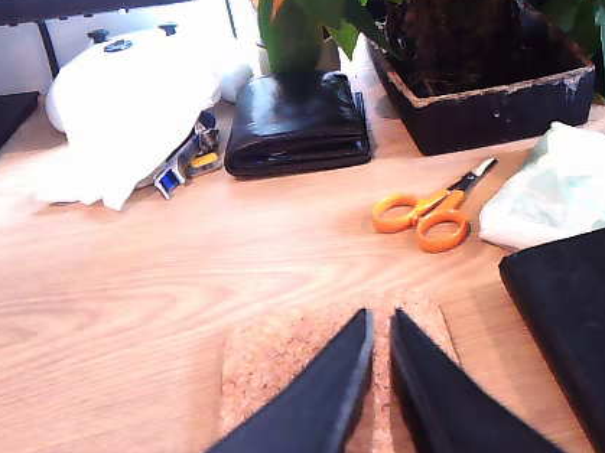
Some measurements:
<question>Going sideways from the right border of the picture to the potted plant, would the path cross the black wallet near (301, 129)'s horizontal position?</question>
<answer>No</answer>
<question>If a laser pointer held at the black wallet put its dot on the white tissue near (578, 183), in which direction across the image was it shining, left or right?</question>
<answer>Right</answer>
<question>If you slide a sheet of paper down over the printed photo from its top edge, which of the potted plant or the black wallet gets hidden first?</question>
<answer>The potted plant</answer>
<question>For a grab at the centre of this view, which way should the robot correct to get the white tissue, left or right?</question>
<answer>Right</answer>
